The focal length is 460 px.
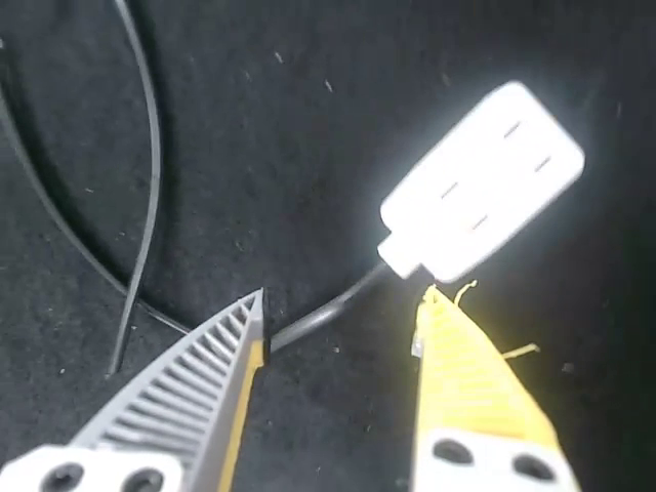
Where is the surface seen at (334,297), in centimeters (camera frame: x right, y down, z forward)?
(0.6, 1.9, 15.3)

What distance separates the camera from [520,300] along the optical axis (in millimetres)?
148

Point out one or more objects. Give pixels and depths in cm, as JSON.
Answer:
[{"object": "white outlet socket", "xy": [481, 185], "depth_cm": 12.6}]

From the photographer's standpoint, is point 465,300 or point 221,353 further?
point 465,300

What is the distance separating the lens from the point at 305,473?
162 millimetres

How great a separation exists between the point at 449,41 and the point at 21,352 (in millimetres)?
174

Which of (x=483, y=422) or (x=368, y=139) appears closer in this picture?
(x=483, y=422)

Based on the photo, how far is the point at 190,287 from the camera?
15.6 centimetres

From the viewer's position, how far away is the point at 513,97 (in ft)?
0.403

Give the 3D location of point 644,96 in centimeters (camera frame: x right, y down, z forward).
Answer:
(9.7, -4.2, 13.7)

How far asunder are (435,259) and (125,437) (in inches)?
3.44

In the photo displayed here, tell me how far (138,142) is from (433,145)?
0.304 feet

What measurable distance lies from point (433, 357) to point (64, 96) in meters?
0.136

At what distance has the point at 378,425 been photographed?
15.8cm

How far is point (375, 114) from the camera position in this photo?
0.144m

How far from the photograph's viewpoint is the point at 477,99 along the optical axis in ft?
0.464

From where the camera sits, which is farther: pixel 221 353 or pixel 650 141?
pixel 650 141

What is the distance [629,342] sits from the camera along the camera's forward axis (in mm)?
147
